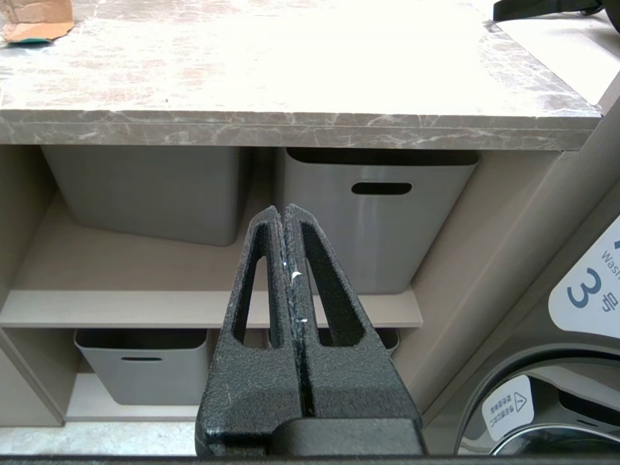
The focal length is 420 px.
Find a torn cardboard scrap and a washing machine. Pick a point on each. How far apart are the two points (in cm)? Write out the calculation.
Torn cardboard scrap: at (41, 18), depth ≈ 48.9 cm
Washing machine: at (557, 396), depth ≈ 41.7 cm
Gap in the image plane ≈ 69.4 cm
Depth gap = 48.9 − 41.7 = 7.2 cm
Total distance = √(gap in the image plane² + depth gap²) = √(69.4² + 7.2²) = 69.8 cm
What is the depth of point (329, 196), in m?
0.559
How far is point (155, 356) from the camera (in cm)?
81.6
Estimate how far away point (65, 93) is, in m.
0.379
